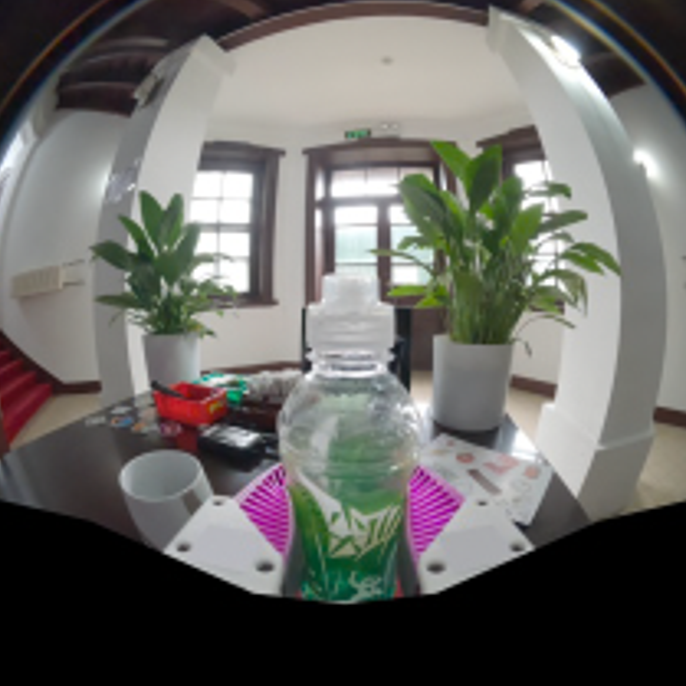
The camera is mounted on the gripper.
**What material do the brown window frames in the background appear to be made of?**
Wood

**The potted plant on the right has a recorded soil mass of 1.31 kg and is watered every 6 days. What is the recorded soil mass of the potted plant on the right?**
1.31 kg

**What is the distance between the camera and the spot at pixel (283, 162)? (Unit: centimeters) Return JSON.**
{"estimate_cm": 298.5}

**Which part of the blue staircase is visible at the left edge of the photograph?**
The staircase at the left edge is red rather than blue, and only some of its steps are visible.

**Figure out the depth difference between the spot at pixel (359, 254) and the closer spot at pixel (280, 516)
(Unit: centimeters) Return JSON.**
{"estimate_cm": 336.5}

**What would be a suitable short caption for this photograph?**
Bottle before a cluttered table and potted plants

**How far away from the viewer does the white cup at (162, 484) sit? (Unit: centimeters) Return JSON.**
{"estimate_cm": 21.6}

